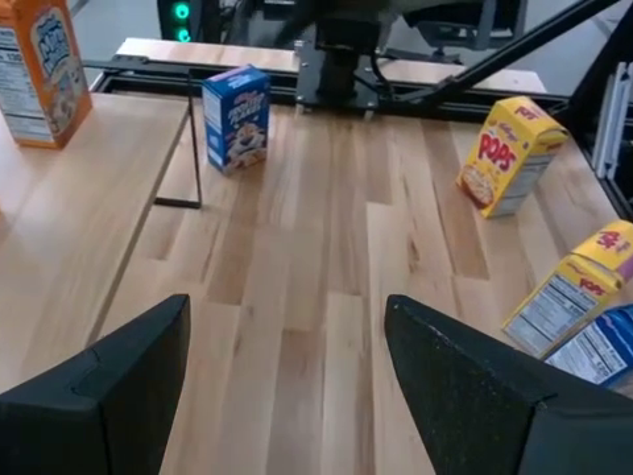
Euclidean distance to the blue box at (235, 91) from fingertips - 42.5 centimeters
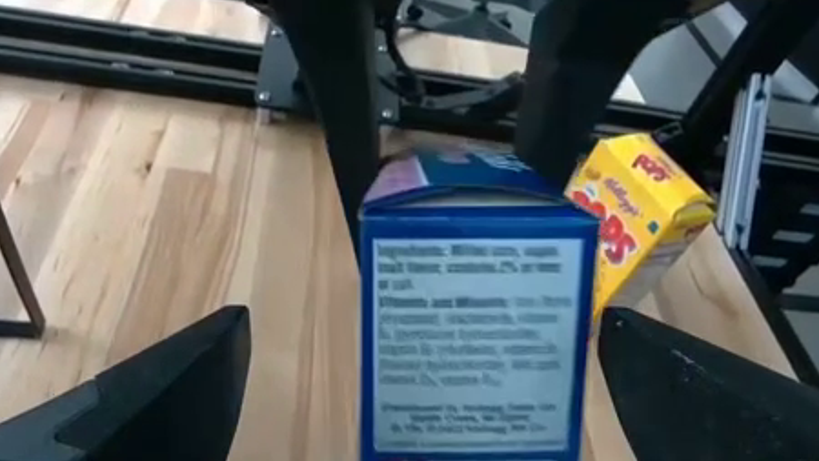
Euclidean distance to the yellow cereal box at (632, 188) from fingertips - 29.7 centimeters
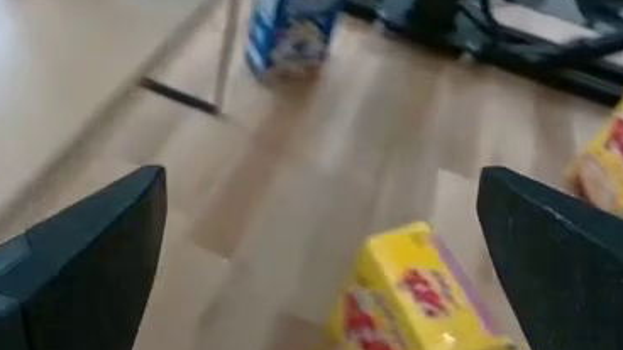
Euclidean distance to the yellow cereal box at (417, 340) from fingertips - 16.9 centimeters
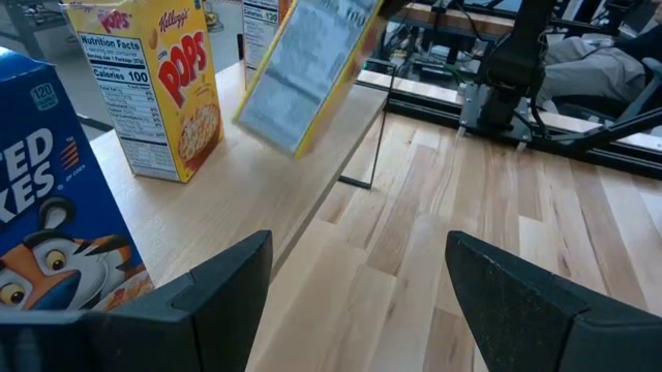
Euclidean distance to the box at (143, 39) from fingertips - 16.2 centimeters
